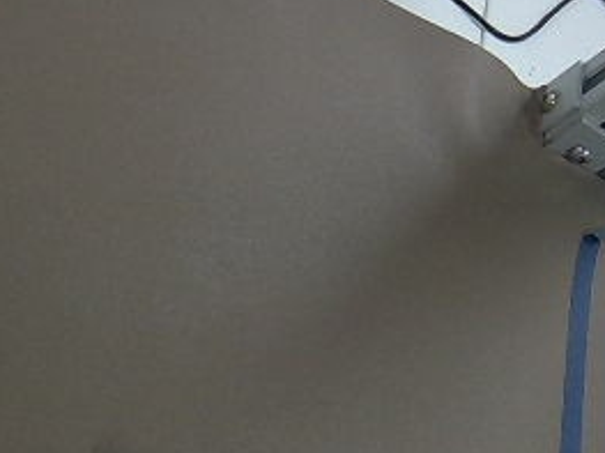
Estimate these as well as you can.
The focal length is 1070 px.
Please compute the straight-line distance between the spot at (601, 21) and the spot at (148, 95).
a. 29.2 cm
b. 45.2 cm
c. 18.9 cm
b
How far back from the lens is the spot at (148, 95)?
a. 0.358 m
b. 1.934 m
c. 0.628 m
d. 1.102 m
a
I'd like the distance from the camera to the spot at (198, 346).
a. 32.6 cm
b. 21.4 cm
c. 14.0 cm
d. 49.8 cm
a
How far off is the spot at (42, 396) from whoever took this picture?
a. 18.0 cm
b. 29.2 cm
b
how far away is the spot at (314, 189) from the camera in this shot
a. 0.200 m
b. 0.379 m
b
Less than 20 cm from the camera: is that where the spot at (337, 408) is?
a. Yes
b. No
b
